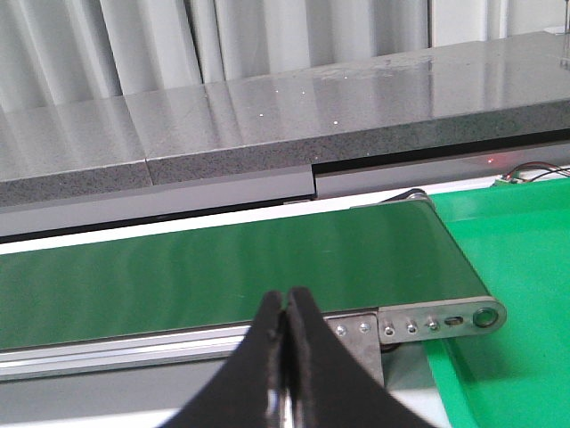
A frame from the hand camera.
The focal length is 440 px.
> How far away from the viewer does the green conveyor belt at pixel (223,268) sit? Give it in cm. Roughly is fine. Use a full sentence.
In camera coordinates, the green conveyor belt at pixel (223,268) has a depth of 37cm.
> How far away from the viewer does the green tray at pixel (517,268) sit? Give it in cm. Roughly is fine. Use a full sentence.
In camera coordinates, the green tray at pixel (517,268) has a depth of 41cm.
> How far away from the viewer does the surface at (478,177) sit? Give it in cm. Roughly is fine. Use a full sentence.
In camera coordinates, the surface at (478,177) has a depth of 62cm.
